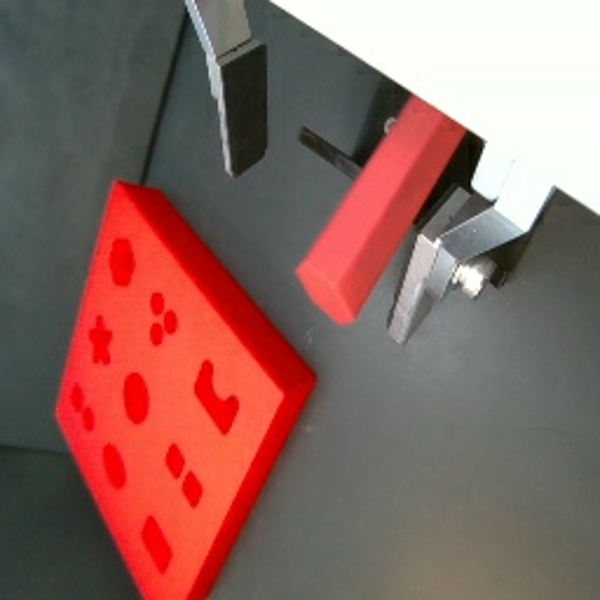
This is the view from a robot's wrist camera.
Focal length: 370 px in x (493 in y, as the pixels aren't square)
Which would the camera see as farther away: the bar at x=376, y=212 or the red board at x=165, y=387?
the red board
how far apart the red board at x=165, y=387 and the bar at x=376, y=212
22.9 centimetres
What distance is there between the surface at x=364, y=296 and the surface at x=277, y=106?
18.7 centimetres
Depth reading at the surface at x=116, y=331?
35.0 centimetres
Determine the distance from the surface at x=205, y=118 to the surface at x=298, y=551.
30.4 centimetres
